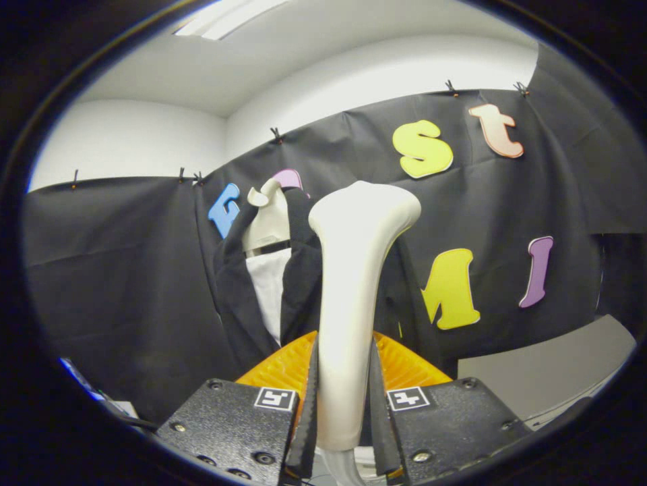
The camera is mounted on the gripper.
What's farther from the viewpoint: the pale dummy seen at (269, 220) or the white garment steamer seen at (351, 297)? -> The pale dummy
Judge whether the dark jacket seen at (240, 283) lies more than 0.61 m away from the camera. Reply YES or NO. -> NO
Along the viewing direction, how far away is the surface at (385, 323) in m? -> 0.278 m
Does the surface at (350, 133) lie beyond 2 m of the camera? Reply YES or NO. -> NO
